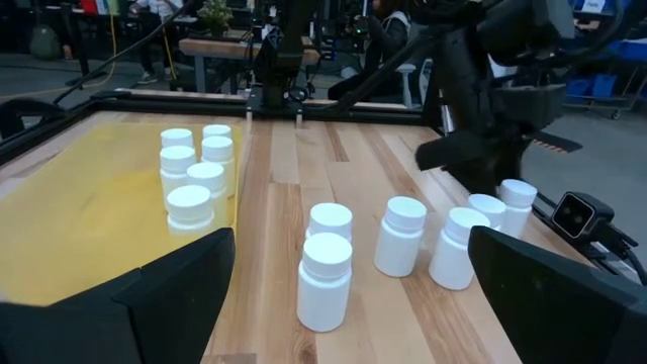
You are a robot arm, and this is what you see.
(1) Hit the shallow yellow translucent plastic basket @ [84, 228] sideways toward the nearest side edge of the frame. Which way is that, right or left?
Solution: Left.
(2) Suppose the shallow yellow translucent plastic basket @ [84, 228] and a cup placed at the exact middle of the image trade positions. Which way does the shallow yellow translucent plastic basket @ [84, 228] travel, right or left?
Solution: Right.
